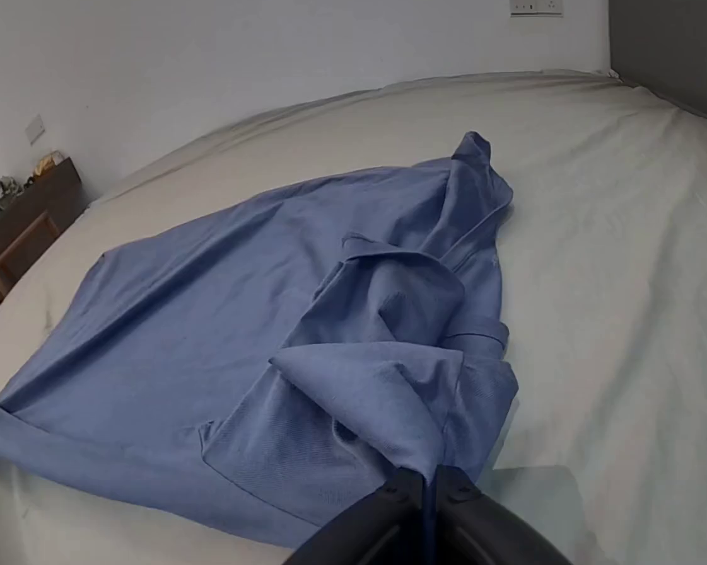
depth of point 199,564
15.5 centimeters
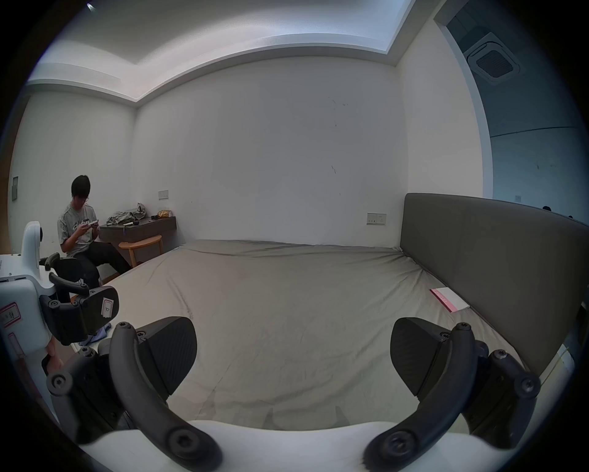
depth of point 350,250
135.3 centimeters
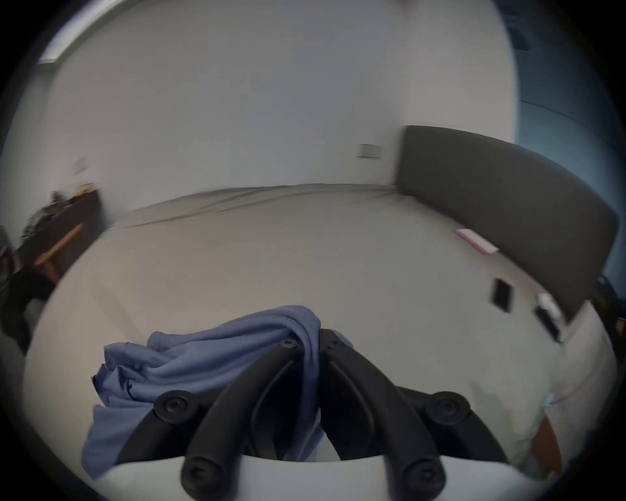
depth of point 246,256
48.1 centimeters
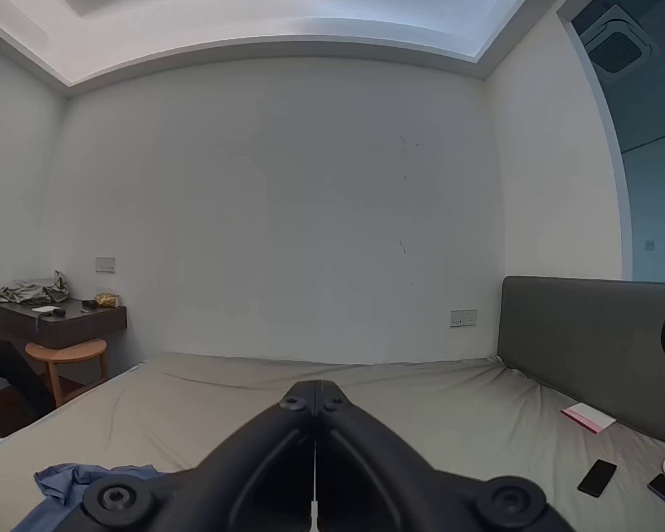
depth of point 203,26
134.1 centimeters
